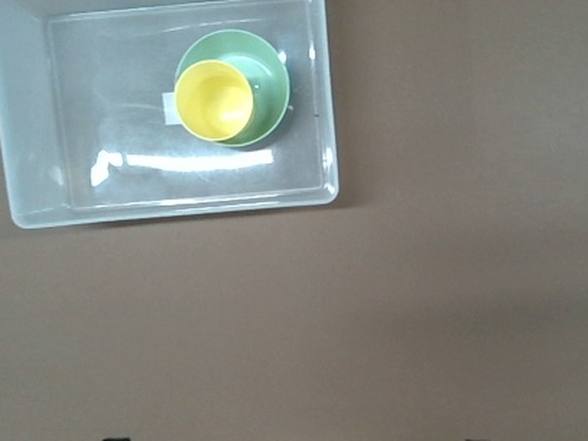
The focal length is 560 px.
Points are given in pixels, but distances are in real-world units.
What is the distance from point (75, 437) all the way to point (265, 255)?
0.321 m

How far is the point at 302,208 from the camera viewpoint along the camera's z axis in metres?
0.645

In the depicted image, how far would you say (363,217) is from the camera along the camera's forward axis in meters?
0.640

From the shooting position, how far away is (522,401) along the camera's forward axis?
63.9 cm

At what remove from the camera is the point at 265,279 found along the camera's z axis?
65.1 centimetres

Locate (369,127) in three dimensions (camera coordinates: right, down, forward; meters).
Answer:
(0.085, -0.103, 0.635)

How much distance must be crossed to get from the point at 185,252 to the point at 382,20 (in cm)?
34.0

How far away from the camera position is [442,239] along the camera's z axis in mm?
635

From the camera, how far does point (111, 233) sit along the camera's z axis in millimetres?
659

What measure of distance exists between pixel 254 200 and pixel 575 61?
1.286ft

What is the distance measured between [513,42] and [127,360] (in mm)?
573

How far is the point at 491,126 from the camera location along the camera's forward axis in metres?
0.625

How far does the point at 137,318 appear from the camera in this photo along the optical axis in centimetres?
66.3

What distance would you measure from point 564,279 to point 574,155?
0.470ft

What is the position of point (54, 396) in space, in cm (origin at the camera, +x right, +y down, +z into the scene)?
(-28.6, 21.1, 67.4)

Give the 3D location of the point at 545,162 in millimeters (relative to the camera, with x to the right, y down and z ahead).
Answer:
(286, -66, 623)

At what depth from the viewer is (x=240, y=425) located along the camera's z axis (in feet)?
2.172

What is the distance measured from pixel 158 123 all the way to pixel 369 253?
0.919 feet
